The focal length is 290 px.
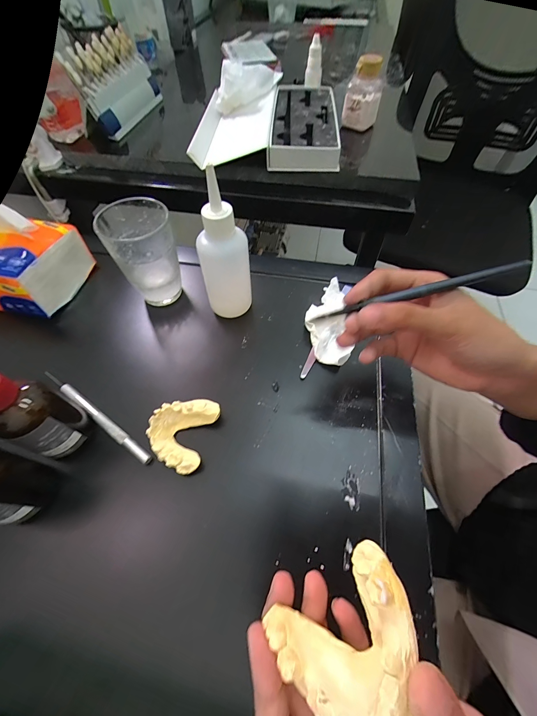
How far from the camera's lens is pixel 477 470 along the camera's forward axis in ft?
1.312

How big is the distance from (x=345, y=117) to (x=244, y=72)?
15.8 cm

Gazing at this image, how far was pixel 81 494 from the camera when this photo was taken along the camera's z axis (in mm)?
260

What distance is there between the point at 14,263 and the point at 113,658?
1.138 ft

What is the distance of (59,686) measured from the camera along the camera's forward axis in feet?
0.635

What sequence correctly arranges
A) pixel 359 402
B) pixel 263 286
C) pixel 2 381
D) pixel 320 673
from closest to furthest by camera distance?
1. pixel 320 673
2. pixel 2 381
3. pixel 359 402
4. pixel 263 286

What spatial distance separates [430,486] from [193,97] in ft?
3.583

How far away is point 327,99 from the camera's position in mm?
433

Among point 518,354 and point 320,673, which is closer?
point 320,673

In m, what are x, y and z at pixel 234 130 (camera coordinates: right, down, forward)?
(-0.047, -0.309, 0.396)

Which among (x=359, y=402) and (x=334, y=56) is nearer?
(x=359, y=402)

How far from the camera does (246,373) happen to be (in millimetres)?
290

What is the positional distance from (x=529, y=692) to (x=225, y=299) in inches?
15.66

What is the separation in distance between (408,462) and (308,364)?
121 millimetres

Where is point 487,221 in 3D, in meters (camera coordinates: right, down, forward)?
(0.736, -0.460, 0.979)

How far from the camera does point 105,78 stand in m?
0.398

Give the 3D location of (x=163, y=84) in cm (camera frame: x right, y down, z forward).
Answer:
(-24.5, -64.0, 68.3)

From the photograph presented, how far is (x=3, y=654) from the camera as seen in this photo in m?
0.208

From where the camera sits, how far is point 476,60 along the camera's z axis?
0.782 metres

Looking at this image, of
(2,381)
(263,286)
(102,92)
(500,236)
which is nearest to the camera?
(2,381)

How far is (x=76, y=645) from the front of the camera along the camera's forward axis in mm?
219

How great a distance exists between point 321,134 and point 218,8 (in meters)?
1.310
